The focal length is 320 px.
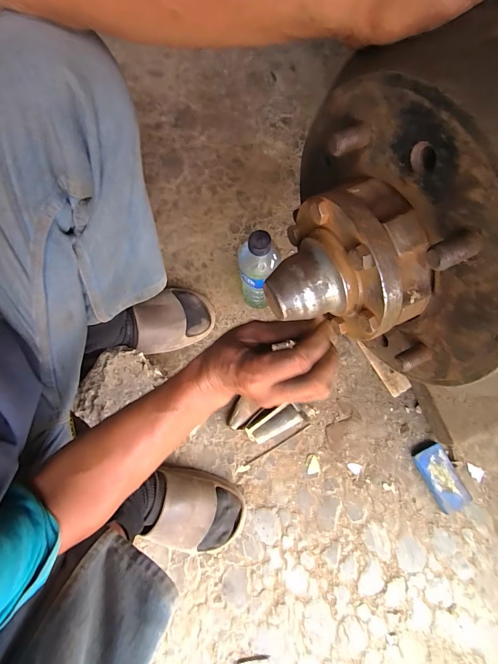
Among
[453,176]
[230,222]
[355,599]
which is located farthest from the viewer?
[230,222]

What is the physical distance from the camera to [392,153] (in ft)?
0.628

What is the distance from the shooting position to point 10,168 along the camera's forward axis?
0.248m

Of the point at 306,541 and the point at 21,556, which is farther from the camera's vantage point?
the point at 306,541

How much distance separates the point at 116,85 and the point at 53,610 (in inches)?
18.12

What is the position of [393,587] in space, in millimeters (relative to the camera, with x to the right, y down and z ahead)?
(242, 426, 542)

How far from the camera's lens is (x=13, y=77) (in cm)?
21.8

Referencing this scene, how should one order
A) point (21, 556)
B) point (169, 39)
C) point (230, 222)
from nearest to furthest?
point (169, 39)
point (21, 556)
point (230, 222)

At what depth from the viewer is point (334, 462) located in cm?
60.1

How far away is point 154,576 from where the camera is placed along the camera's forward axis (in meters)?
0.384

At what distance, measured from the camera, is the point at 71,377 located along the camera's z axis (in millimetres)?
439

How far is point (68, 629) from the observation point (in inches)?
11.48

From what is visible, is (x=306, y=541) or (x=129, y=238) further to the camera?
(x=306, y=541)

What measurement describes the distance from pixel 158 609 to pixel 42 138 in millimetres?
471

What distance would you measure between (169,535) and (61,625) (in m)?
0.254

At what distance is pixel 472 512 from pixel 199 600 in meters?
0.498

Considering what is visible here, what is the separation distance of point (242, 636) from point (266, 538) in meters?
0.150

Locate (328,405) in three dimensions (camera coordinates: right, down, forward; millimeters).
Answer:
(155, 143, 631)

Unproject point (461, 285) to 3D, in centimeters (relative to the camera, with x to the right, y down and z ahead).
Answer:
(12.3, -2.7, 18.7)

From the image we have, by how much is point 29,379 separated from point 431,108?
0.386 m

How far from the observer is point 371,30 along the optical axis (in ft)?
0.559

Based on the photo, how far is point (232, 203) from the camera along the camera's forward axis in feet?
2.380

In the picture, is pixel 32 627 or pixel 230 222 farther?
pixel 230 222
